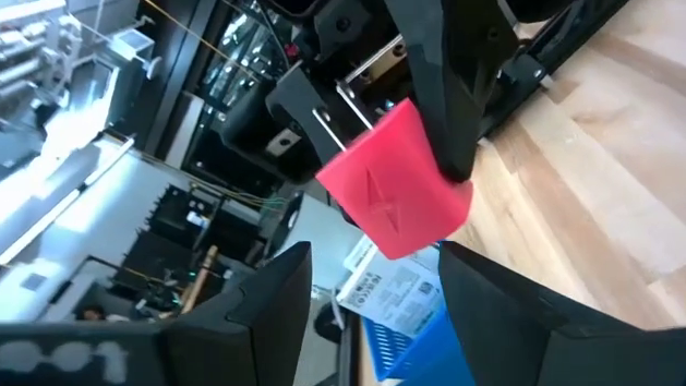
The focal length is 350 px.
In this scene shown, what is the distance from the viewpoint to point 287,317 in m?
0.08

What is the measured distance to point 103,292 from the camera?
363.7 cm

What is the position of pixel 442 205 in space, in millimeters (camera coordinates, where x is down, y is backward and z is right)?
(4, -99, 28)

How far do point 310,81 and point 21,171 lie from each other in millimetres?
4724

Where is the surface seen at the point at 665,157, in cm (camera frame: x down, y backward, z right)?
(-2.9, -28.3, 26.3)

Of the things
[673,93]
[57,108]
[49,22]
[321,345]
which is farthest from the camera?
[57,108]

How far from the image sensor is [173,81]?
4.61 metres

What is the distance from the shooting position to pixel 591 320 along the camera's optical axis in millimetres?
60

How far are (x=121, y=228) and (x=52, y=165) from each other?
101.3 centimetres

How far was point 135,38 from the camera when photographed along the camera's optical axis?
432.7cm

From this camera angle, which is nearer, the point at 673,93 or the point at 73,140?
the point at 673,93

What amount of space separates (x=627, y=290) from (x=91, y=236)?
4736 mm

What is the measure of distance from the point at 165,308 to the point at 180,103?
2655 millimetres

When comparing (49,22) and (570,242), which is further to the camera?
(49,22)

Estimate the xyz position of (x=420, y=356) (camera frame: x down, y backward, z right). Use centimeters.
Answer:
(16.6, -35.5, 7.9)

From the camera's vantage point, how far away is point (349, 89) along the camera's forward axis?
16.7cm

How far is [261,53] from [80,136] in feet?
7.77

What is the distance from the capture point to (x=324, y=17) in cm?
15.3

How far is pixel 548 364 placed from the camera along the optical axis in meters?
0.06

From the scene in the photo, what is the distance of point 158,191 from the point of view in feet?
15.04

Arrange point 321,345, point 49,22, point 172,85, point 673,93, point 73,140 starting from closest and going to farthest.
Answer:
point 673,93
point 321,345
point 49,22
point 73,140
point 172,85

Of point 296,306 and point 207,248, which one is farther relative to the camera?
point 207,248

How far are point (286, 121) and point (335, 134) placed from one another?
1.51 inches
